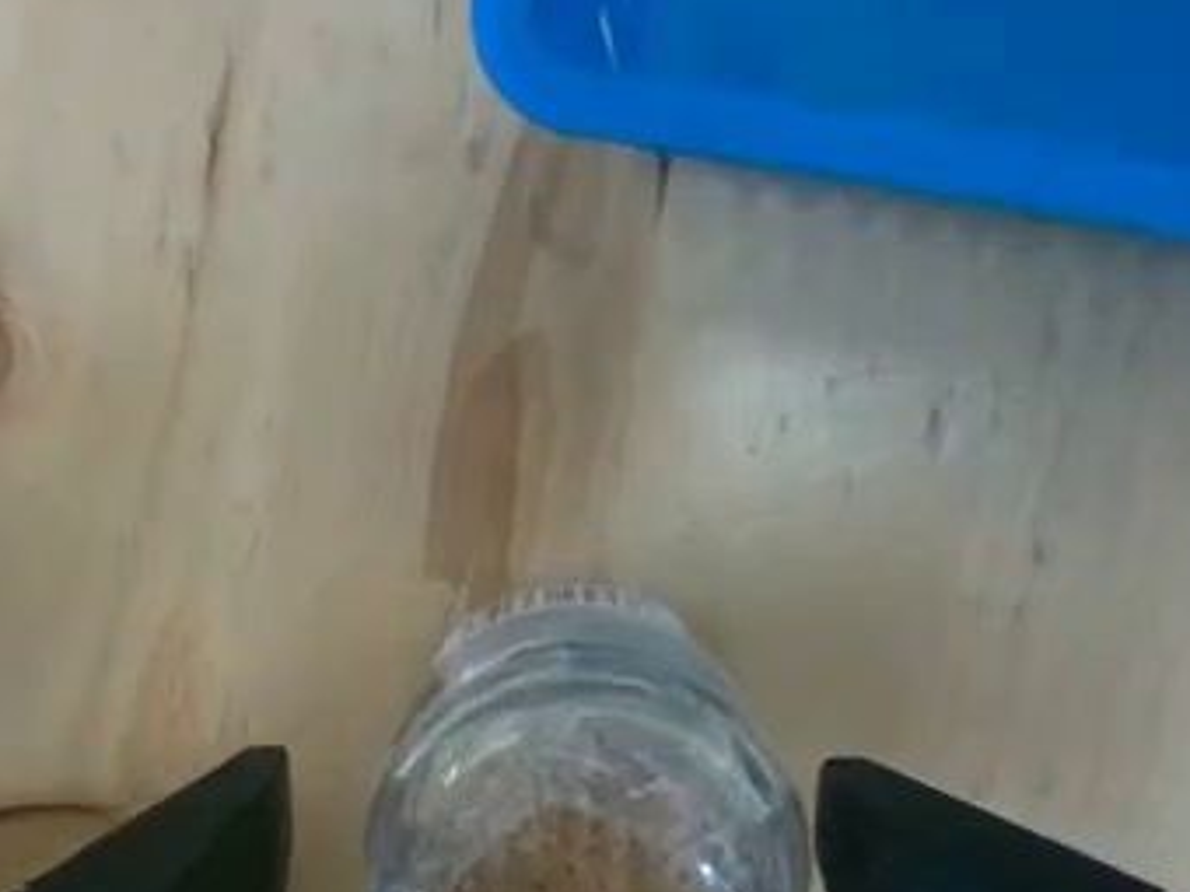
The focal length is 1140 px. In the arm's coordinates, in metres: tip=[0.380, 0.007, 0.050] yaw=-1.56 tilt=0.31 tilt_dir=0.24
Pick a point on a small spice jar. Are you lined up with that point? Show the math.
Small spice jar: at (586, 841)
Where the gripper would land: (559, 799)
Error right in the picture ≈ 0.002 m
Error up in the picture ≈ 0.001 m
Picture right, in the arm's axes = (cos(yaw), sin(yaw)) = (cos(-1.56), sin(-1.56)) = (0.011, -1.000)
Picture up, in the arm's axes = (-sin(yaw), cos(yaw)) = (1.000, 0.011)
Move = error right × picture right + error up × picture up = 0.002 × (0.011, -1.000) + 0.001 × (1.000, 0.011) = (0.001, -0.002) m
New position = tip + move = (0.380, 0.007) + (0.001, -0.002) = (0.381, 0.005) m
Distance to move = √(0.001² + (-0.002)²) = 0.002 m
Lined up (within 0.02 m)? 0.002 < 0.02, so yes
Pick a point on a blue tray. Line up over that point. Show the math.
Blue tray: at (1041, 106)
Where the gripper would land: (559, 799)
Error right in the picture ≈ 0.057 m
Error up in the picture ≈ 0.074 m
Picture right, in the arm's axes = (cos(yaw), sin(yaw)) = (cos(-1.56), sin(-1.56)) = (0.011, -1.000)
Picture up, in the arm's axes = (-sin(yaw), cos(yaw)) = (1.000, 0.011)
Move = error right × picture right + error up × picture up = 0.057 × (0.011, -1.000) + 0.074 × (1.000, 0.011) = (0.075, -0.056) m
New position = tip + move = (0.380, 0.007) + (0.075, -0.056) = (0.455, -0.049) m
Distance to move = √(0.075² + (-0.056)²) = 0.094 m
Lined up already (within 0.02 m)? 0.094 ≥ 0.02, so no
